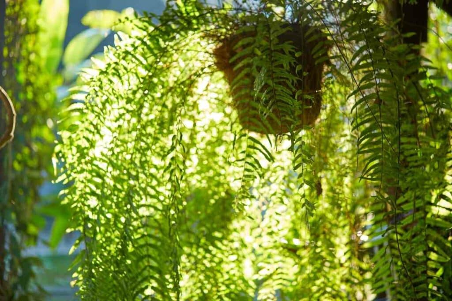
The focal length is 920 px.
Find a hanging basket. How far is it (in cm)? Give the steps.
Position in the image: (301, 83)
Edges: (232, 97), (324, 65)
Span in pixels = sqrt((324 - 232)**2 + (97 - 65)**2) = 97 px
True span ~ 21.0 cm
Distance from the camera = focal length * true span / span in pixels = 920 * 21.0 / 97 = 199.2 cm
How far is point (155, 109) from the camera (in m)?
2.14
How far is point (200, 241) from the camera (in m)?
2.17
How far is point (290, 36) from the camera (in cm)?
201.3
